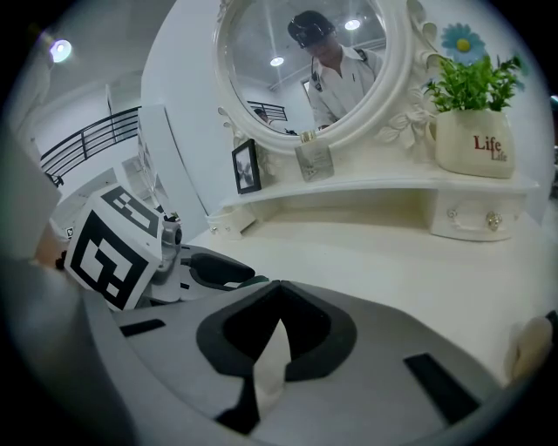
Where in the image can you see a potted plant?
[475,123]

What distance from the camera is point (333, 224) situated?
26.9 centimetres

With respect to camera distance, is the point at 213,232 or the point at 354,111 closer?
the point at 354,111

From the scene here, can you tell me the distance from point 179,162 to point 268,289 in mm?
1430

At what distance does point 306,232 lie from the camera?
0.924 feet

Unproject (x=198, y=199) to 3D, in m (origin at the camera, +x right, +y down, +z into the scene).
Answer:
(-0.799, -0.180, 1.165)

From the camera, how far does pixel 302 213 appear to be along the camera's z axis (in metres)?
0.371

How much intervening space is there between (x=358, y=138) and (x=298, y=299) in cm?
29.8

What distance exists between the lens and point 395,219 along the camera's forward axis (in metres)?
0.203

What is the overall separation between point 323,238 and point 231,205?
0.931 feet

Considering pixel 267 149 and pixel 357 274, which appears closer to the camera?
pixel 357 274

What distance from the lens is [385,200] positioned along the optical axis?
0.243 metres

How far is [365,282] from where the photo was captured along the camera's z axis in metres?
0.135

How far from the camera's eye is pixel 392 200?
0.232m

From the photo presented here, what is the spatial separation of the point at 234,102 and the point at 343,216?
0.483 metres

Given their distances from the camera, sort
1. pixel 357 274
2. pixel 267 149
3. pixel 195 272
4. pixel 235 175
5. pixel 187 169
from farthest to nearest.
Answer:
pixel 187 169 → pixel 235 175 → pixel 267 149 → pixel 357 274 → pixel 195 272

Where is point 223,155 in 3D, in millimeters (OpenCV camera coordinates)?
(-267, -297, 562)

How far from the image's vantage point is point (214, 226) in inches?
14.98
